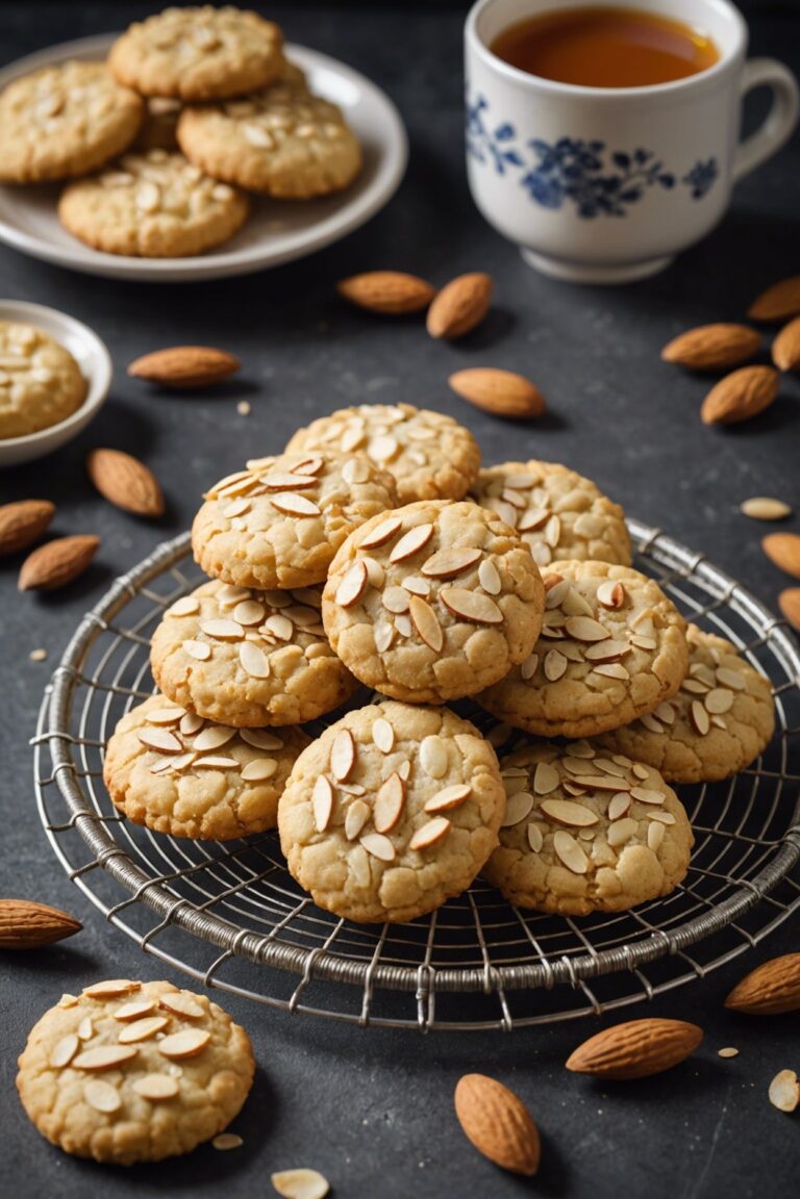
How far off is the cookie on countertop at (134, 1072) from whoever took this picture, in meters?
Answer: around 0.442 metres
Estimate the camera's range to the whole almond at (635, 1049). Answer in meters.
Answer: around 0.453 metres
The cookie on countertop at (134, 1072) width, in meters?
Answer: around 0.050 metres
